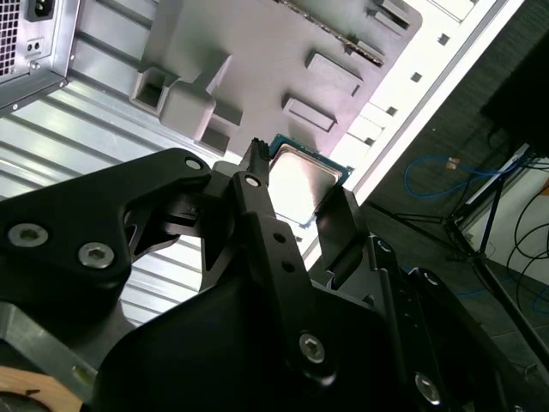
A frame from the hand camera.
Prompt: The cpu at pixel (x=304, y=180) is how far from pixel (x=87, y=310) in cm?
Response: 10.5

Prompt: Pixel (x=315, y=124) is how far from pixel (x=123, y=320) in cm?
Response: 31.4

Prompt: Pixel (x=25, y=171) is how far from pixel (x=347, y=18) in cm?
Response: 40.2

Prompt: Pixel (x=152, y=81) is how far from pixel (x=99, y=331) in cm?
Response: 31.3

Prompt: Where along the depth axis is pixel (x=315, y=124), counting from the camera in cm?
Response: 35.4

Prompt: Next: the cpu at pixel (x=304, y=180) or pixel (x=25, y=171), which is closer to the camera?
Response: cpu at pixel (x=304, y=180)

Prompt: From the camera, how far is pixel (x=347, y=18) in cm?
Response: 30.8

Prompt: What depth would a depth sensor at the camera report for pixel (x=123, y=320) in cm?
Response: 6.8

